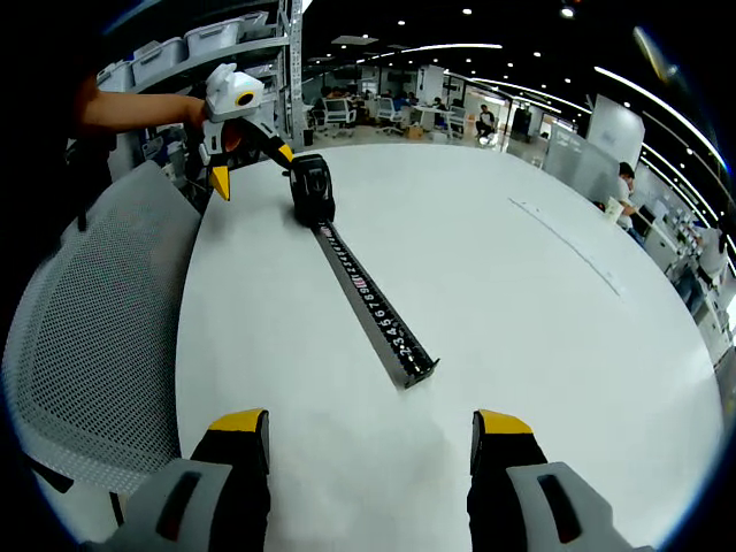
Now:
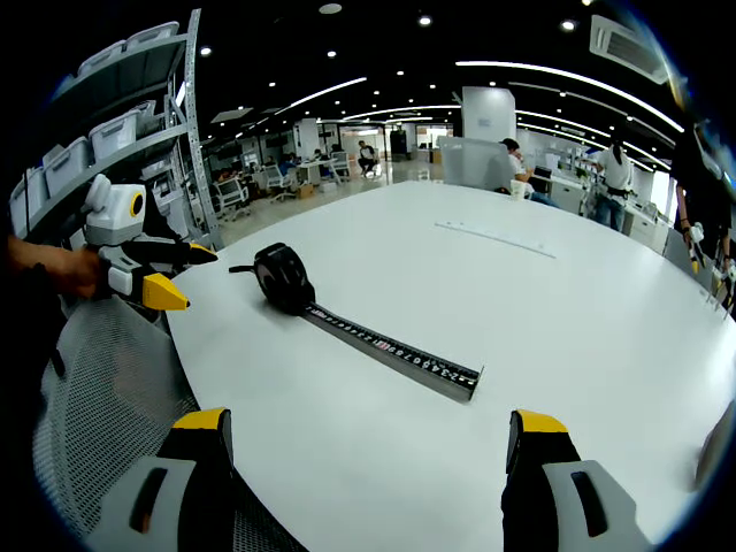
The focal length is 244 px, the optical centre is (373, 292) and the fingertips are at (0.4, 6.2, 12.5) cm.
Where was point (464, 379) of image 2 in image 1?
[414, 361]
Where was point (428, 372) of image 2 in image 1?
[381, 331]
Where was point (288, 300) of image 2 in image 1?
[306, 210]
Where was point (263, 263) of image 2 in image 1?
[293, 168]
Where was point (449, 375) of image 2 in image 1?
[400, 346]
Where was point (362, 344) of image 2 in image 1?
[343, 273]
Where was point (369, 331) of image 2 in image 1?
[358, 264]
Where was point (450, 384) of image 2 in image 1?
[394, 358]
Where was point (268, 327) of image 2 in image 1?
[280, 229]
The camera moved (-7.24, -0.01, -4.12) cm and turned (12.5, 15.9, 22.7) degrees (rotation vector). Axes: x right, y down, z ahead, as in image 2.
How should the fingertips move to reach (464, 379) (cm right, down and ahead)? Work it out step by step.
Match in image 1: (414, 361)
Lens distortion: too large to triangulate
Depth ≈ 19.4 cm
Right of the camera ≈ 8.1 cm
Down from the camera ≈ 7.6 cm
Offset = (right, down, depth) - fingertips = (8.1, 7.6, 19.4) - (0.4, 6.2, 12.5) = (7.7, 1.4, 6.9) cm
Between the fingers? no
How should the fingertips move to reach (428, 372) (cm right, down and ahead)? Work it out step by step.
Match in image 1: (381, 331)
Lens distortion: small
With the camera's turn undone = (381, 331) rotated by (-12.5, -15.9, -22.7) degrees = (339, 396)
Disparity in x = 339 - 428 = -89 px
Pixels from centre = 339 - 373 = -34 px
Depth = (focal length · move right - pixels from centre · move ahead) / disparity = (244 · (-7.24) - (-34) · (-4.12)) / (-89) = (-1766.56 - 140.08) / (-89) = -1906.64 / (-89) = 21.4 cm
Right of the camera ≈ 5.2 cm
Down from the camera ≈ 7.4 cm
Offset = (right, down, depth) - fingertips = (5.2, 7.4, 21.4) - (0.4, 6.2, 12.5) = (4.8, 1.2, 8.9) cm
Between the fingers? no
